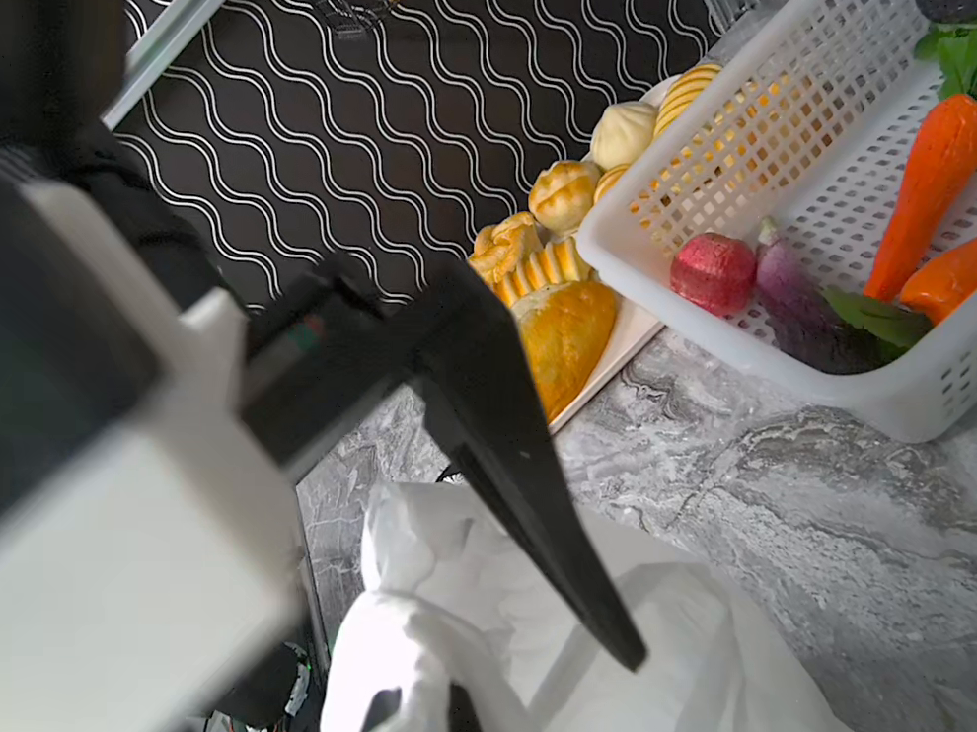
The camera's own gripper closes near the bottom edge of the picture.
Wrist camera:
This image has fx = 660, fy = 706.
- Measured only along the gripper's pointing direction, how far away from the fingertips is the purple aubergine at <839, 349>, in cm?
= 25.3
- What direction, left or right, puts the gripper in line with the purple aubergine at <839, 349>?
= right
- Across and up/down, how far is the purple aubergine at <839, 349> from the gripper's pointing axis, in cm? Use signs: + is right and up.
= (23.0, -7.4)
